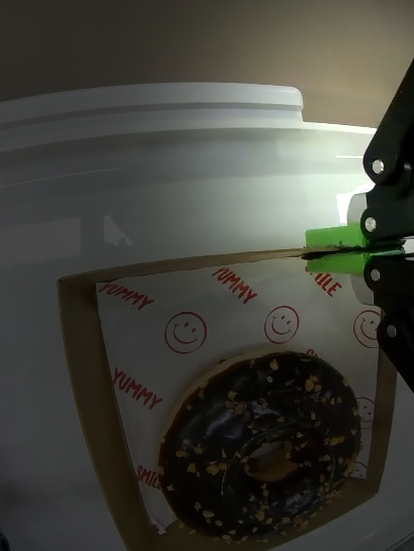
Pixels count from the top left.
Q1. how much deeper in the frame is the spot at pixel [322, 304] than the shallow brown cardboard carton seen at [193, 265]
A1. about 2.5 centimetres

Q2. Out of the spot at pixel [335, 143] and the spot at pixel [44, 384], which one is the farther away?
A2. the spot at pixel [335, 143]

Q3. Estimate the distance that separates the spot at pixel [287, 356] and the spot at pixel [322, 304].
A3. about 3.8 centimetres

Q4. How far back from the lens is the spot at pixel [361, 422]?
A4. about 15.6 centimetres

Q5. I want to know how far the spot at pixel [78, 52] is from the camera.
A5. about 13.7 centimetres

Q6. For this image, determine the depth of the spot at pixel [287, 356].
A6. about 13.9 centimetres

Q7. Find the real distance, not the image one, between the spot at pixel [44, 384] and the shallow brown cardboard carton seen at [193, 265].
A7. about 7.5 centimetres

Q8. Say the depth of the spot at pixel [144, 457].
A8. about 14.5 centimetres

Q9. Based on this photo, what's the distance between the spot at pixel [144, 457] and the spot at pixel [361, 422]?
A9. about 10.3 centimetres

